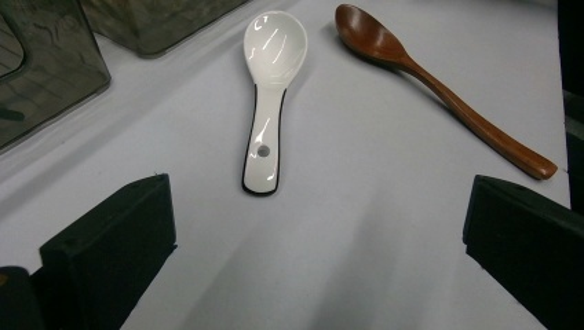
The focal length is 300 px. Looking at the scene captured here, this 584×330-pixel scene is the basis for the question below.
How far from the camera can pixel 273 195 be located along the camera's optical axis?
145mm

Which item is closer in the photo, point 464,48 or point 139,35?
point 139,35

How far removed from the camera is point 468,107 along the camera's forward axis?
192 millimetres

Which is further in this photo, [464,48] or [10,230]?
[464,48]

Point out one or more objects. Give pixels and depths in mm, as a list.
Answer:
- white spoon (270, 96): 168 mm
- wooden spoon (441, 88): 198 mm

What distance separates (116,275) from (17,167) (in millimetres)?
121

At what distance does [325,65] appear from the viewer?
0.707 feet

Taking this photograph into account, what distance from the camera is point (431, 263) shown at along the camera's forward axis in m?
0.134

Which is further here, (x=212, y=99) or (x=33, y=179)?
(x=212, y=99)

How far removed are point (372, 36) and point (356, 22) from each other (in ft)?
0.055

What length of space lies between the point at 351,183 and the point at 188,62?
0.438 ft

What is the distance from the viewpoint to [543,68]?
0.252 metres

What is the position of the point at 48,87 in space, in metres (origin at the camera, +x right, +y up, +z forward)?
(-0.118, 0.038, 0.144)

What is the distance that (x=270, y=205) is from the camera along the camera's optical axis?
14.1cm

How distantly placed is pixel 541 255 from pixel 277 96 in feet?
0.443

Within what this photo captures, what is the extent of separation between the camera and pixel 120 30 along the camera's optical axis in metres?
0.186

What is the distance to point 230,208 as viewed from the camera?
138 mm

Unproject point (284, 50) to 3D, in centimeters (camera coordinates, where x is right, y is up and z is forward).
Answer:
(-0.5, 7.6, 19.6)
